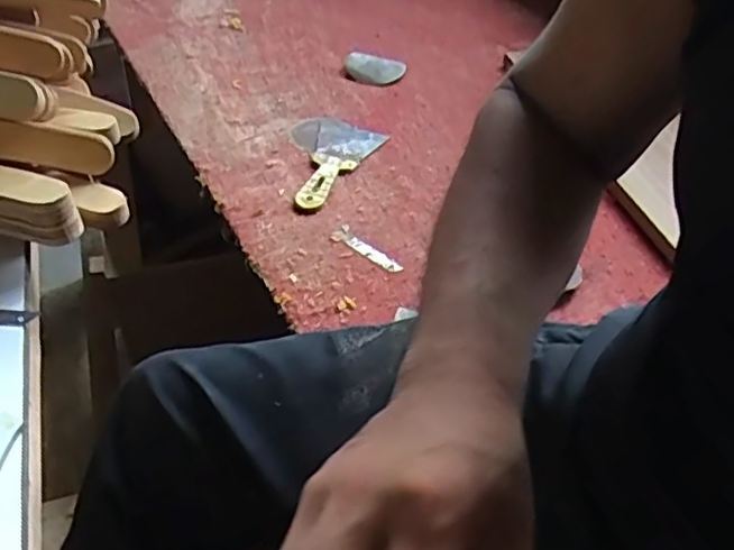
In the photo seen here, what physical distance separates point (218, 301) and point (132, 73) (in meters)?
0.378

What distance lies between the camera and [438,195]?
884mm

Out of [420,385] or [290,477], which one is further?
[290,477]

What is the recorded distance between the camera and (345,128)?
98.7cm

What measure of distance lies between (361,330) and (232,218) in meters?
0.354

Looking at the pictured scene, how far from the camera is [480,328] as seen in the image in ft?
1.021

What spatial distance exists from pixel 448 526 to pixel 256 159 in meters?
0.746

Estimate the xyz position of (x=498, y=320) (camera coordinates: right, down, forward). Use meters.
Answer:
(0.061, 0.021, 0.318)

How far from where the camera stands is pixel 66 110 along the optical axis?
30.32 inches

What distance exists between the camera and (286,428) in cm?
48.0

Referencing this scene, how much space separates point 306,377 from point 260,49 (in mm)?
795

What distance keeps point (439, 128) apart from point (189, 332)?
50.4 centimetres

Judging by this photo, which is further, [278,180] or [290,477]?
[278,180]

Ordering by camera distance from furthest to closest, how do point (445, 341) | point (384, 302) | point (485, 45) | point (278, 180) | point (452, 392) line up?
1. point (485, 45)
2. point (278, 180)
3. point (384, 302)
4. point (445, 341)
5. point (452, 392)

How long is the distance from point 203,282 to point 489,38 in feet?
2.187

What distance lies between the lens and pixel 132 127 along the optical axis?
822 millimetres

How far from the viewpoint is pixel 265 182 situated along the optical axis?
87.7 centimetres

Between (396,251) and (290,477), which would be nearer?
(290,477)

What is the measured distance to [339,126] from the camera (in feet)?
3.252

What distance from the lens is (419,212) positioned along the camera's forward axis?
84.5 cm

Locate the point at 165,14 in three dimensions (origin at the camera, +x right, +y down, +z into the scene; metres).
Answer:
(-0.361, -0.468, 1.237)

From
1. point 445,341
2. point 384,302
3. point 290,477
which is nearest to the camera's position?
point 445,341

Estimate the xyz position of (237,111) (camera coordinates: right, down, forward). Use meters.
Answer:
(-0.187, -0.236, 0.995)
